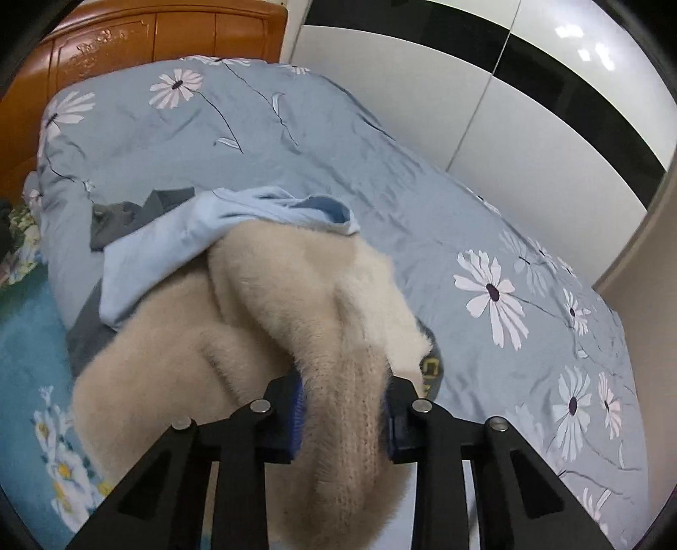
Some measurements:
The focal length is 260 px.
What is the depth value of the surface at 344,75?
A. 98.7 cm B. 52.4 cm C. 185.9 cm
A
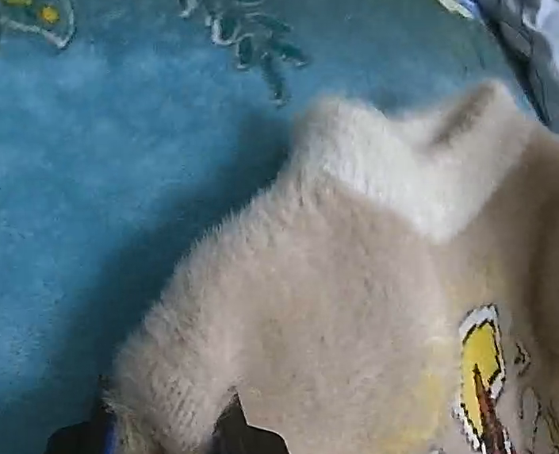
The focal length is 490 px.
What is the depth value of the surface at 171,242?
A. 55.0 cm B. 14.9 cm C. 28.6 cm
B
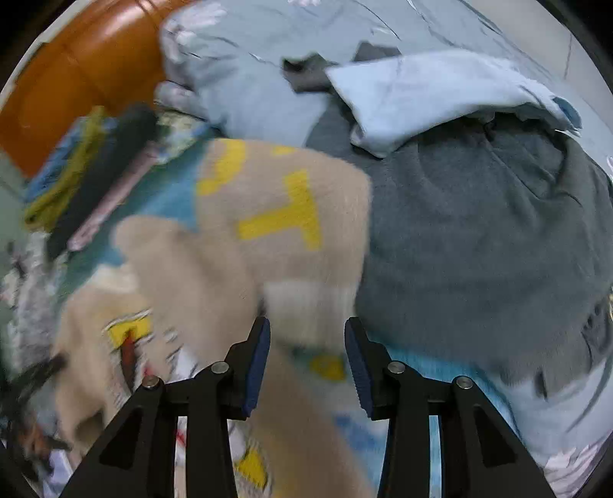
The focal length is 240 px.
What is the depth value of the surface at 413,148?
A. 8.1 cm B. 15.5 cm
B
